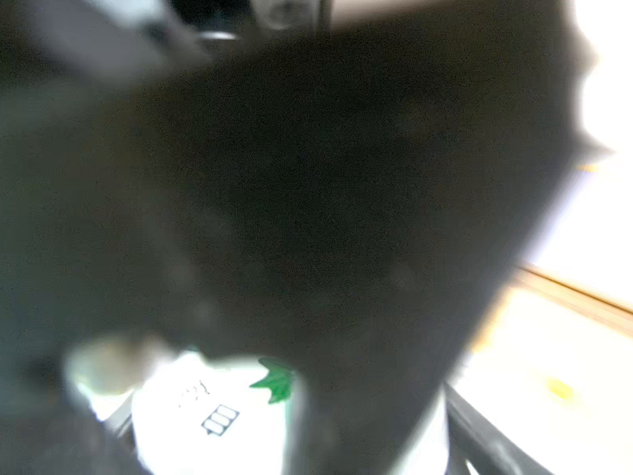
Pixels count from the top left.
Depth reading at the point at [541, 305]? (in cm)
31 cm

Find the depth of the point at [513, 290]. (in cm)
33 cm

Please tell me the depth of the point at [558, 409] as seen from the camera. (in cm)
20 cm

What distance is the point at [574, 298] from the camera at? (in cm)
33 cm

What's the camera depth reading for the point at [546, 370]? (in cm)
22 cm

